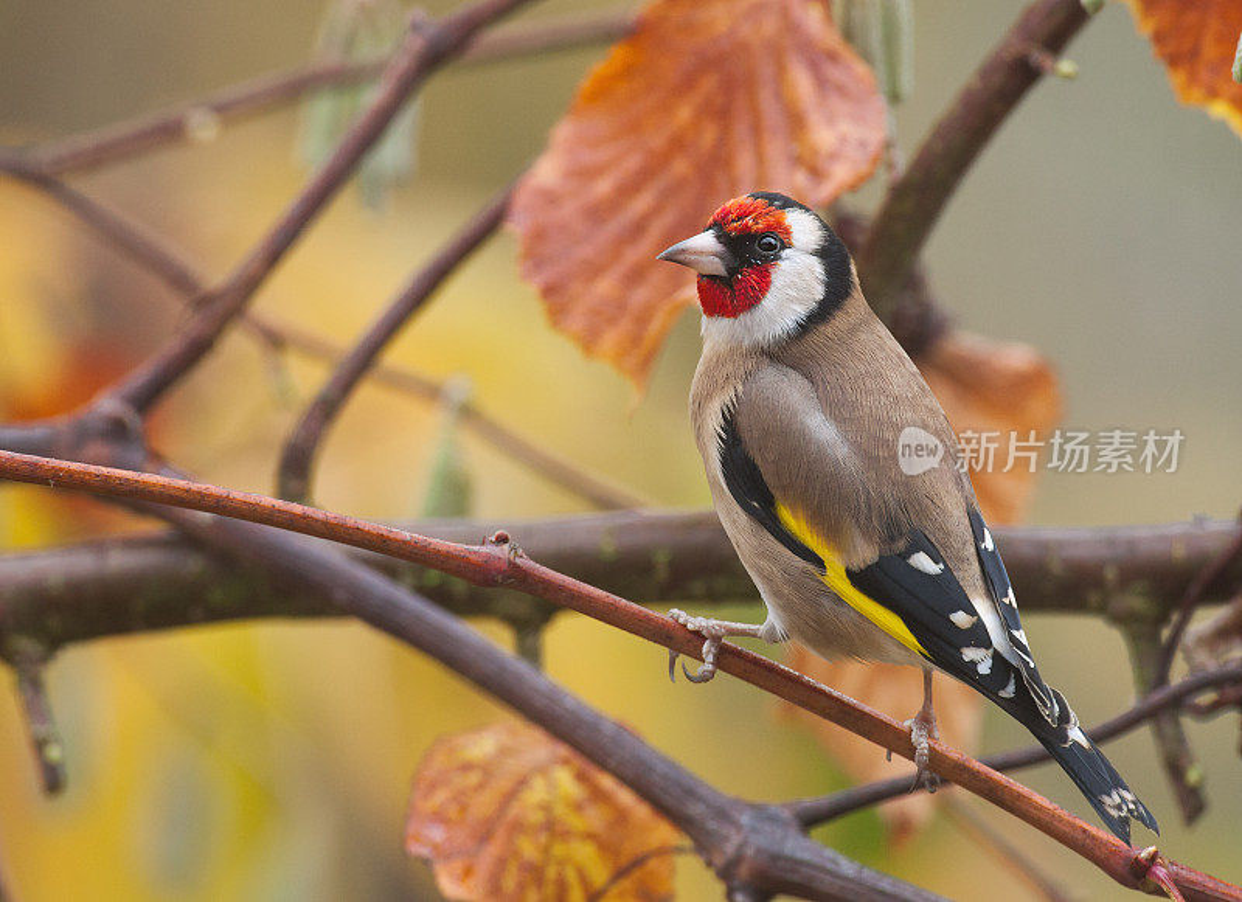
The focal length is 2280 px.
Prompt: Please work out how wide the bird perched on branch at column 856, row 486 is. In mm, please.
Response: roughly 53 mm

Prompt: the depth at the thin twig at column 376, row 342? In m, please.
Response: roughly 0.424 m

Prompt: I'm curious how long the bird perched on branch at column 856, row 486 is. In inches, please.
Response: roughly 4.7 in

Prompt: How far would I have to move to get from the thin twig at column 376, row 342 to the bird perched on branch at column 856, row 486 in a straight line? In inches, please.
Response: roughly 4.1 in

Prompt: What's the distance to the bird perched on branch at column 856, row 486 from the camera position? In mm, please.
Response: roughly 366 mm

